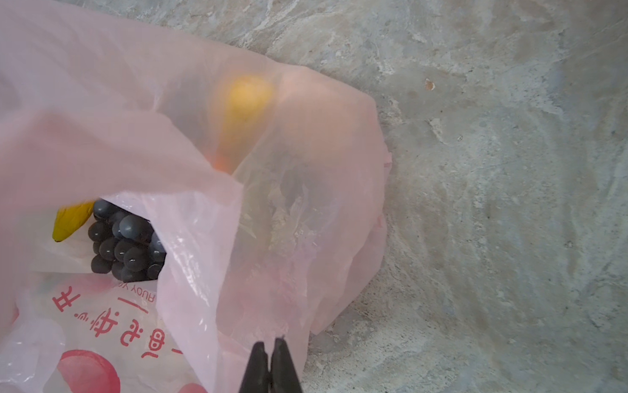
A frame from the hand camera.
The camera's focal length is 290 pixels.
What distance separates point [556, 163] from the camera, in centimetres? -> approx. 23.6cm
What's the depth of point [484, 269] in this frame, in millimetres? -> approx. 221mm
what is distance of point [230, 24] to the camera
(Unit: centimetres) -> approx. 35.1cm
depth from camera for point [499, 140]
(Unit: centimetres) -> approx. 24.7cm
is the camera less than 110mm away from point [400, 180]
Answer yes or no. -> no
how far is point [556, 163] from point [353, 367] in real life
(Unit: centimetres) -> approx. 20.0cm
